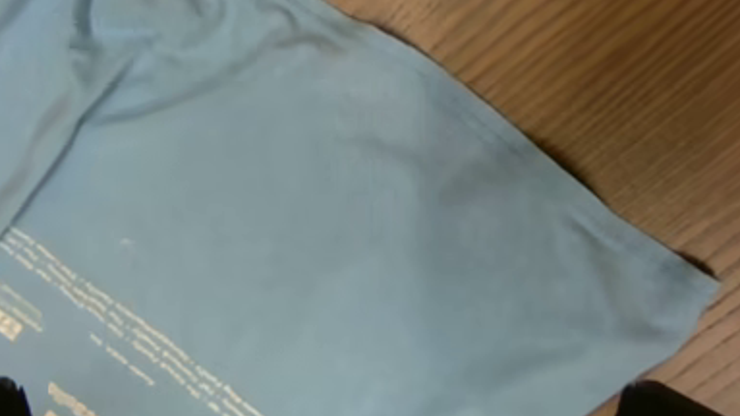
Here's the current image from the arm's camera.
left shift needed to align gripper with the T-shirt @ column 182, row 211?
Yes
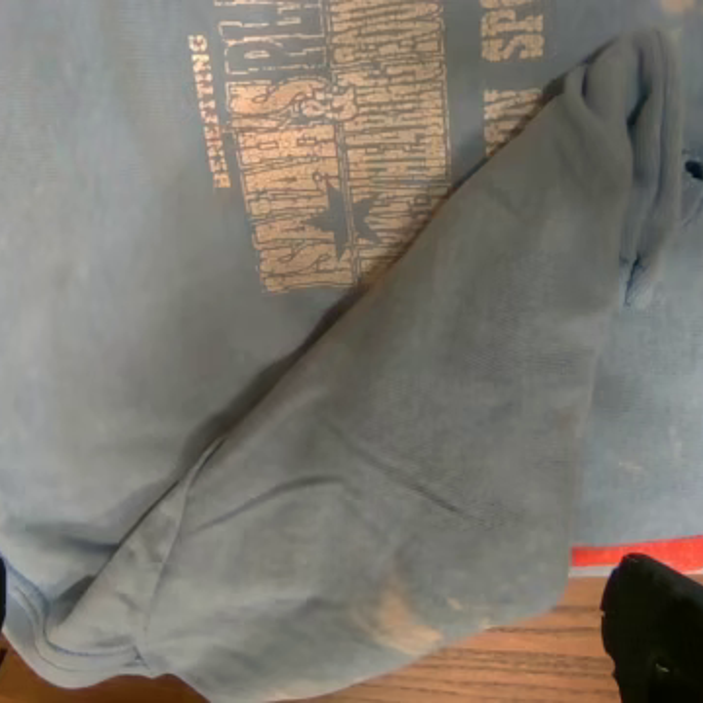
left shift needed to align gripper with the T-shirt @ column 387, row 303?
No
